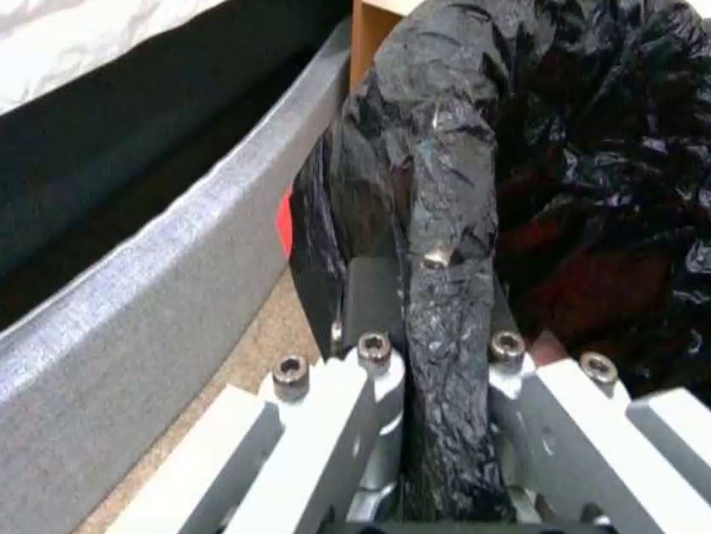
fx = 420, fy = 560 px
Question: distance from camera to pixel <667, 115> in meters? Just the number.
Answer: 0.17

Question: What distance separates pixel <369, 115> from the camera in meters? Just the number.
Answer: 0.13

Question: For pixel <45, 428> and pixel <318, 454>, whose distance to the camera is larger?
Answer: pixel <45, 428>

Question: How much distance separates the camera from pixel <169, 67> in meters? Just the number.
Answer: 0.41

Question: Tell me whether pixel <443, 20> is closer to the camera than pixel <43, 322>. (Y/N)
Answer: Y

